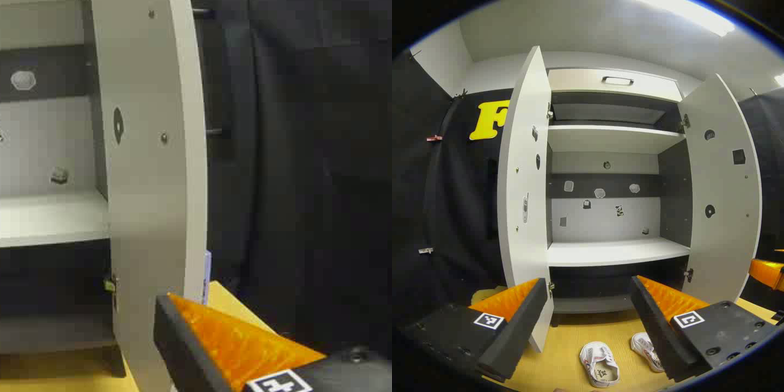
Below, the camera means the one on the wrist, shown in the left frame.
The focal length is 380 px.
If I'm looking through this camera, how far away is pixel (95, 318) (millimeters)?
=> roughly 546 millimeters
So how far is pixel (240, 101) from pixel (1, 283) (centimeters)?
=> roughly 85.7 centimeters
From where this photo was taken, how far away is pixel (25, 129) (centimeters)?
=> roughly 63.8 centimeters
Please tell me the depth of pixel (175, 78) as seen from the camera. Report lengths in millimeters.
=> roughly 217 millimeters
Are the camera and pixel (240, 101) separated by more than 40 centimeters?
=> yes
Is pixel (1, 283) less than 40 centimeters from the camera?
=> no
